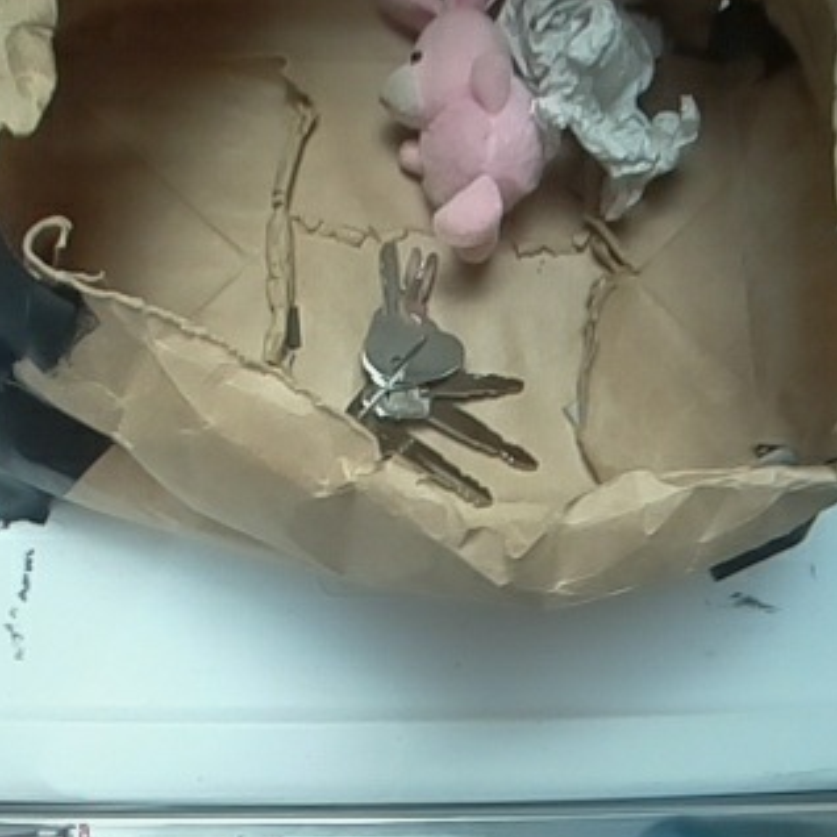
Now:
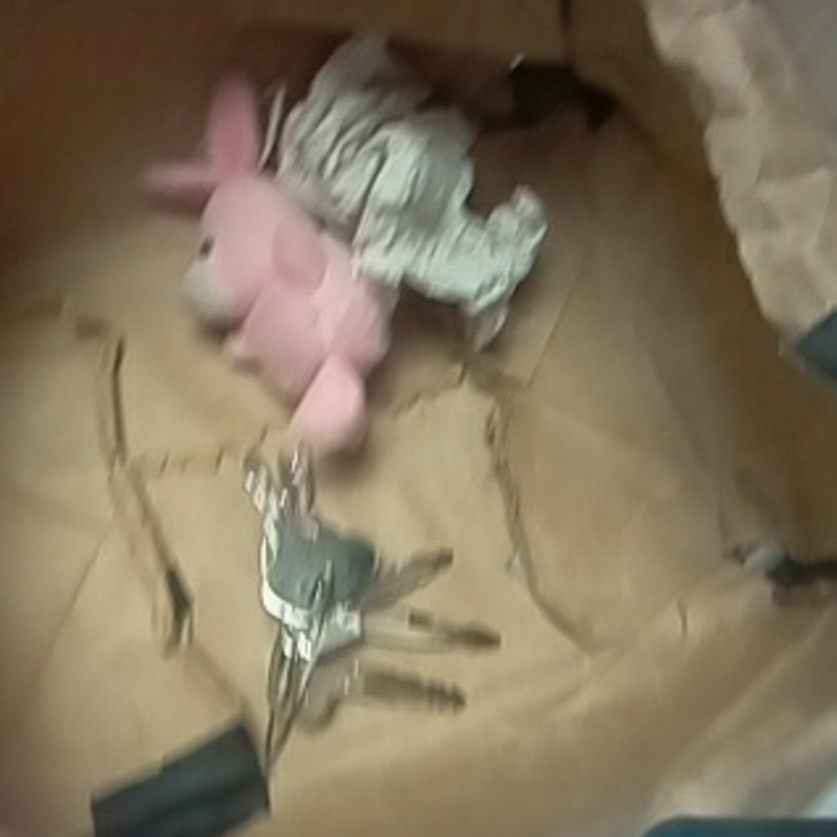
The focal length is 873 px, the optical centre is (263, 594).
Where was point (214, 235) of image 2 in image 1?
[425, 50]
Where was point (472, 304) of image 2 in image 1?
[616, 167]
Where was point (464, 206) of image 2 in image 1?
[637, 100]
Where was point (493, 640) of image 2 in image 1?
[532, 462]
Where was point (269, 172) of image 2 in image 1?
[489, 16]
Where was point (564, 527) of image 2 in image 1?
[623, 394]
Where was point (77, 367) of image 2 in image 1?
[275, 124]
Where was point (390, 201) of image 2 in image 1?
[579, 59]
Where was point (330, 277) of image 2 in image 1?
[510, 108]
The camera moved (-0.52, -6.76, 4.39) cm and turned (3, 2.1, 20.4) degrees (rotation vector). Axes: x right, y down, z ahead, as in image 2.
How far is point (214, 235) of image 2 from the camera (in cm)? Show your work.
Same point in image 1: (425, 50)
Lens distortion: too large to triangulate
Depth ≈ 22.8 cm
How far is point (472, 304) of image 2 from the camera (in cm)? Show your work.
Same point in image 1: (616, 167)
Lens distortion: too large to triangulate
Depth ≈ 21.7 cm
